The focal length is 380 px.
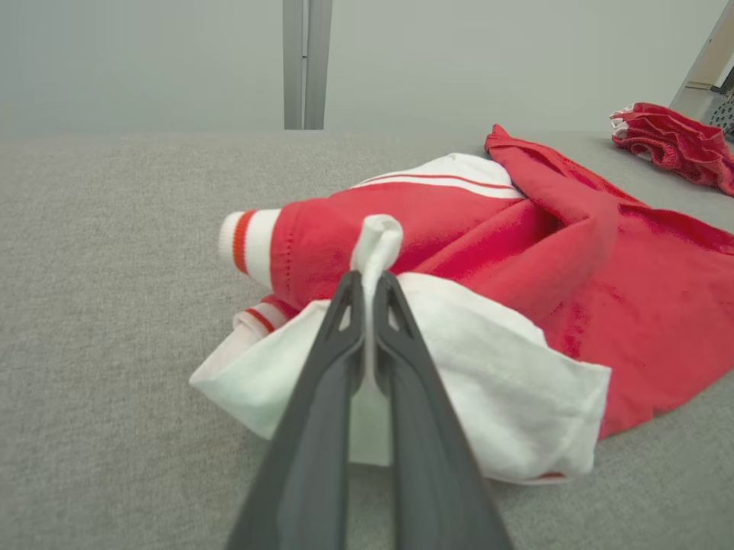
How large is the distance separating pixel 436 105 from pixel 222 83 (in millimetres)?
421

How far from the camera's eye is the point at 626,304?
0.797ft

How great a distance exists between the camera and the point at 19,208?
9.24 inches

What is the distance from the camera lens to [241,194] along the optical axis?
0.909ft

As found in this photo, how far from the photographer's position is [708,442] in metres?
0.196

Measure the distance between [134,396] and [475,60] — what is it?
80.8 centimetres

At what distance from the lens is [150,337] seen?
179 millimetres

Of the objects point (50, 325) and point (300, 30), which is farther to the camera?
point (300, 30)

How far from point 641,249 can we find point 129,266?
0.355 m

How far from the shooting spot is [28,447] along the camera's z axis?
0.138 m

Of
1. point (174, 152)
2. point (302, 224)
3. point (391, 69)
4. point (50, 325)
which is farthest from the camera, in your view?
point (391, 69)

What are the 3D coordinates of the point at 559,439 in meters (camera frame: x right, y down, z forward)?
(0.062, 0.053, 0.123)

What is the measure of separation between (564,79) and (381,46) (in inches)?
17.59

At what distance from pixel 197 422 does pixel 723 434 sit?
0.269m

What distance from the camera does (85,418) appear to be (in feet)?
0.489

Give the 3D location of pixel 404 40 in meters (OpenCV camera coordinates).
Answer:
(0.068, -0.425, 0.657)

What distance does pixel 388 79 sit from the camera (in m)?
0.697

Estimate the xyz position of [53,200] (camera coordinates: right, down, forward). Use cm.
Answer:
(-21.9, -5.2, 24.5)

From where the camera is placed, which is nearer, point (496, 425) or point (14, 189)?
point (496, 425)

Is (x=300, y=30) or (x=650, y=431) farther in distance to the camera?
(x=300, y=30)

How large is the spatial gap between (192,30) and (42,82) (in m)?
0.241

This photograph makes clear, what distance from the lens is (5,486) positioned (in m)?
0.128

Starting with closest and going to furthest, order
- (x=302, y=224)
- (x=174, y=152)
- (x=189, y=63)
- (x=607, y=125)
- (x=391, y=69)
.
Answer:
1. (x=302, y=224)
2. (x=174, y=152)
3. (x=189, y=63)
4. (x=391, y=69)
5. (x=607, y=125)
